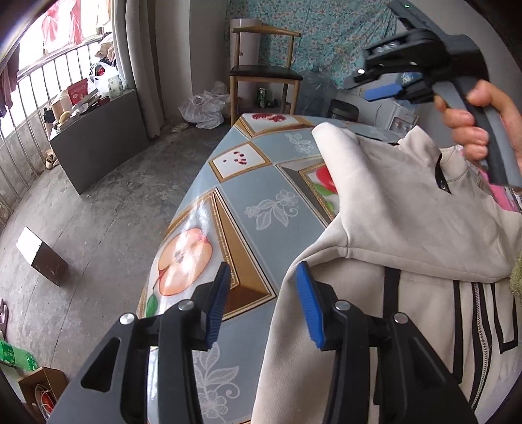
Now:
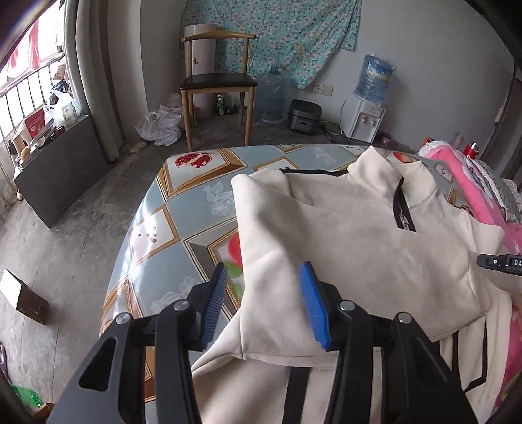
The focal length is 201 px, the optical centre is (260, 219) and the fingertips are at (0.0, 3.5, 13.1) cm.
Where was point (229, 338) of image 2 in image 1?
[333, 233]
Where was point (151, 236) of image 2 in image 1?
[239, 160]
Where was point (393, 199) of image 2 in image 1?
[434, 170]
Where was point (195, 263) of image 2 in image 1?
[289, 181]
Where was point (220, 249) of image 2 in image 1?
[309, 175]
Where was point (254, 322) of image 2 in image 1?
[356, 220]
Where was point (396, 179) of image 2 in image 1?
[437, 153]
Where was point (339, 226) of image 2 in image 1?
[399, 177]
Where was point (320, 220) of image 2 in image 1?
[384, 169]
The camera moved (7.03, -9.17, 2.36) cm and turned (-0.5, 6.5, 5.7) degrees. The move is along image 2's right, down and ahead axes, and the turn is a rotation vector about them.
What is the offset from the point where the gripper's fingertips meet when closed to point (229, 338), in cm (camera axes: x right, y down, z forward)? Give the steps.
In image 1: (333, 233)
Lens distortion: too large to triangulate
Estimated depth ≈ 13.6 cm
Right of the camera ≈ -2.5 cm
Down from the camera ≈ 9.3 cm
From the fingertips = (right, down, depth) - fingertips = (-2.5, 9.3, 13.6) - (0.0, 3.5, 13.1) = (-2.5, 5.8, 0.5) cm
Between the fingers? no
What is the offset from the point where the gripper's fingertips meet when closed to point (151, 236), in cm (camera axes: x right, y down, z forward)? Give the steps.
In image 1: (239, 160)
Lens distortion: large, but it has little effect on this depth
Corrected for the turn = (239, 160) rotated by (0.5, -6.5, -5.7) degrees = (209, 160)
Disparity in y = 160 - 236 = -76 px
Pixels from centre = 160 - 219 = -59 px
Depth = (focal length × move down - pixels from centre × move ahead) / disparity = (201 × (-9.17) - (-59) × 2.36) / (-76) = (-1843.17 - (-139.24)) / (-76) = -1703.93 / (-76) = 22.4 cm
Right of the camera ≈ -13.7 cm
Down from the camera ≈ 2.1 cm
From the fingertips = (right, down, depth) - fingertips = (-13.7, 2.1, 22.4) - (0.0, 3.5, 13.1) = (-13.7, -1.4, 9.3) cm
Between the fingers? no
